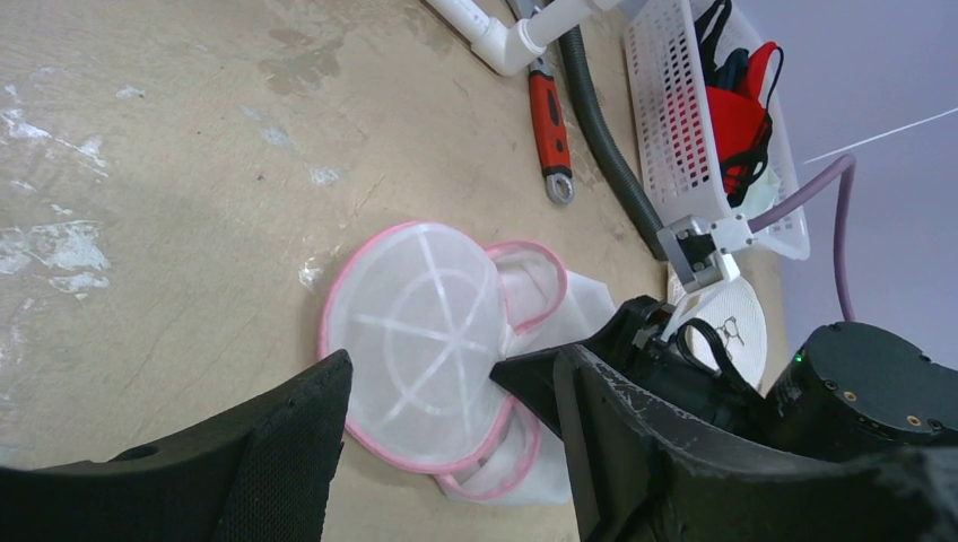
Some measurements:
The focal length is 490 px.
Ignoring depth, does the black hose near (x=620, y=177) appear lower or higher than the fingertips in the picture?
higher

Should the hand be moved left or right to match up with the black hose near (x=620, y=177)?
right

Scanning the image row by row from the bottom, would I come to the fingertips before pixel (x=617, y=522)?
no

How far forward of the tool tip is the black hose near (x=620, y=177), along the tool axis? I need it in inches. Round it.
14 in

